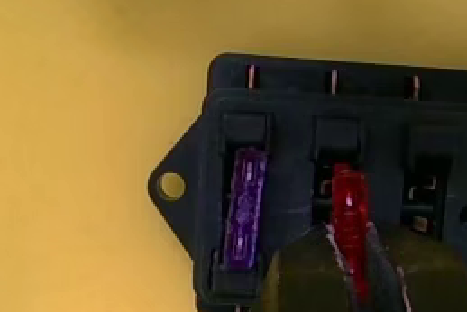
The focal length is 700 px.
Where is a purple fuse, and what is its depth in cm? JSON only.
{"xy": [249, 165], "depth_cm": 11.5}
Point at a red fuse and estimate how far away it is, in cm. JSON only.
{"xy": [350, 188], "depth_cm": 10.9}
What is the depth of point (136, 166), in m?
0.133
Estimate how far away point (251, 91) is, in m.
0.117
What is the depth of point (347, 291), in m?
0.075
